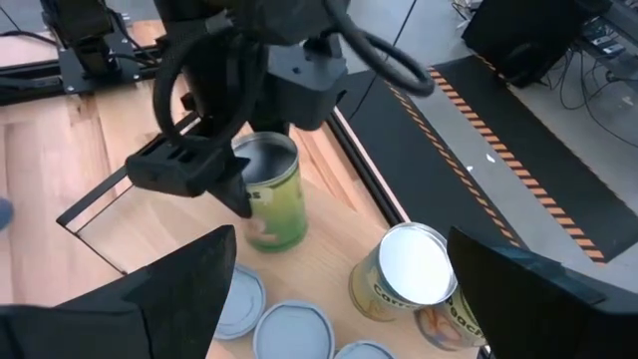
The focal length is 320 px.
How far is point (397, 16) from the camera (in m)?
2.469
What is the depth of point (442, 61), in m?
2.250
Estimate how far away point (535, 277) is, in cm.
7.1
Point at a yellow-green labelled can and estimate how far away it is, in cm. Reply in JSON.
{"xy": [275, 227], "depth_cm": 29.7}
